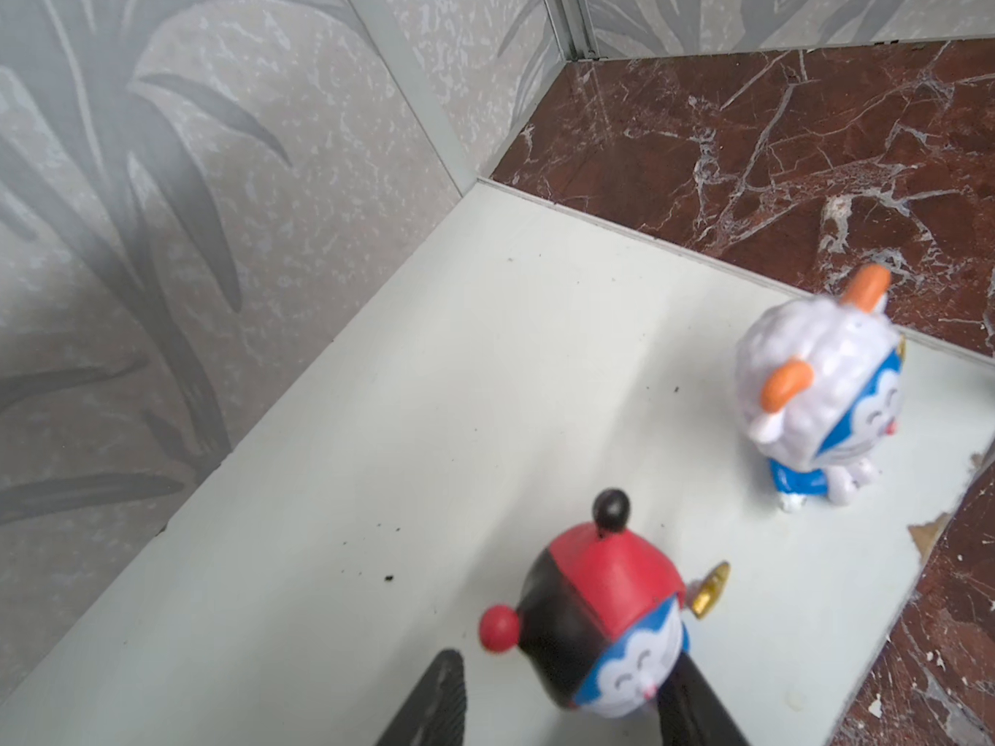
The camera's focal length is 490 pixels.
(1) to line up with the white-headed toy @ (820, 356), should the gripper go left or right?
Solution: right
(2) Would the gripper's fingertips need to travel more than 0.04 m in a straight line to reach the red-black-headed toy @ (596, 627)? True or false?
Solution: false
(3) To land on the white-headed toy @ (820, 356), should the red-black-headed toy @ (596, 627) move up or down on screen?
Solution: up
